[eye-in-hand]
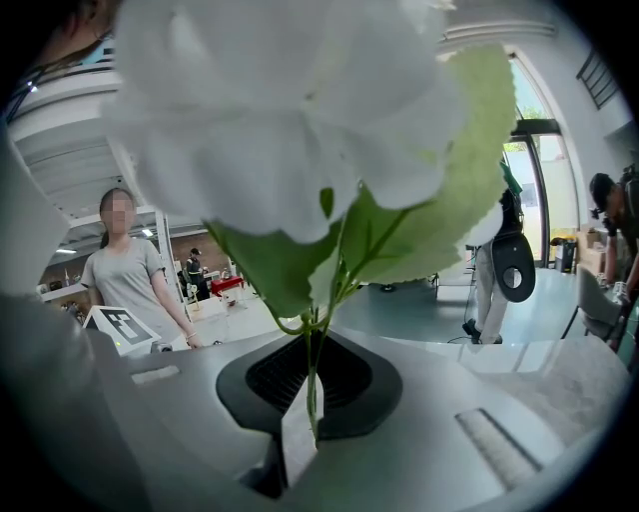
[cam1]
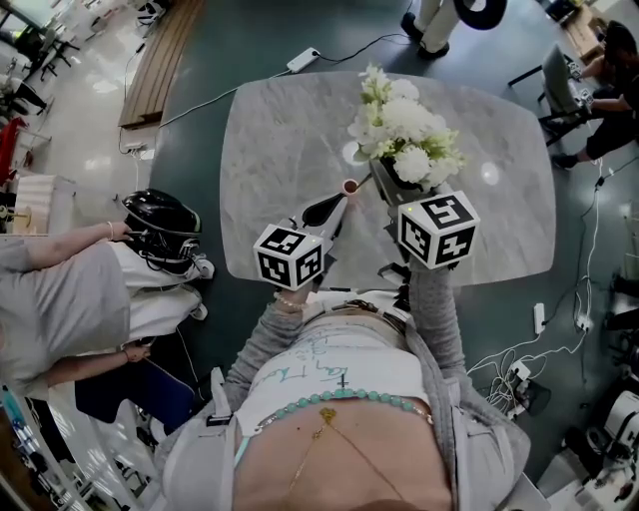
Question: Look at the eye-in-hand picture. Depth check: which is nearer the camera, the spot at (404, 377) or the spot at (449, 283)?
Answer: The spot at (404, 377)

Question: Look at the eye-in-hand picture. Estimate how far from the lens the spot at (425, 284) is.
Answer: 7.5 feet

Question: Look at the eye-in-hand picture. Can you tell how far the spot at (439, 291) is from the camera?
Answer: 6.3 feet

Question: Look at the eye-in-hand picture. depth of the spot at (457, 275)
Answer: 5.8 feet

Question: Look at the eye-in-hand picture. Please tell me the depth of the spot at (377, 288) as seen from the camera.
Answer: 8.6 feet

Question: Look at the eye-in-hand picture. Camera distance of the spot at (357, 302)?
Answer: 7.6 feet

